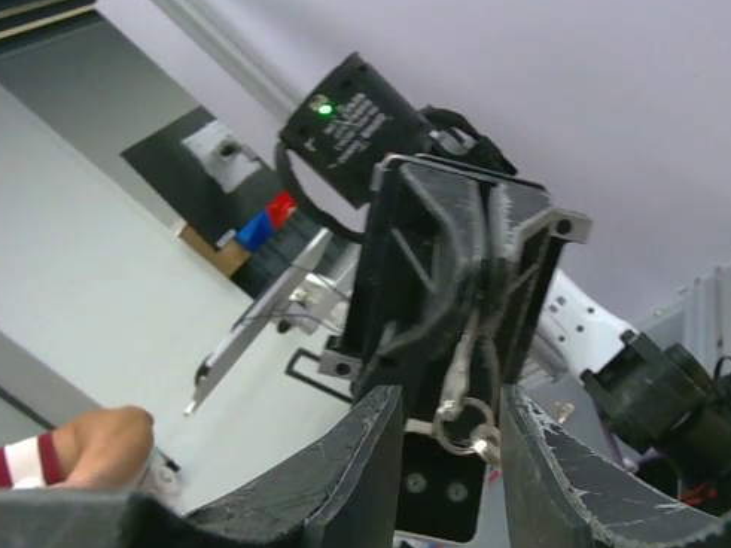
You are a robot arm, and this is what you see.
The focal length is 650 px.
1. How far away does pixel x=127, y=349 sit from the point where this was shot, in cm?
~280.8cm
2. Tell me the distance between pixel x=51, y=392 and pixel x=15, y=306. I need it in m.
~0.361m
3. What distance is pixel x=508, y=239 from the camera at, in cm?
~16.1cm
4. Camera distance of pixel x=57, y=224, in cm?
~294.2cm
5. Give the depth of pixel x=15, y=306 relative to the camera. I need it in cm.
~268.9cm
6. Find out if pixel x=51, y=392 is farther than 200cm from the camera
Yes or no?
yes
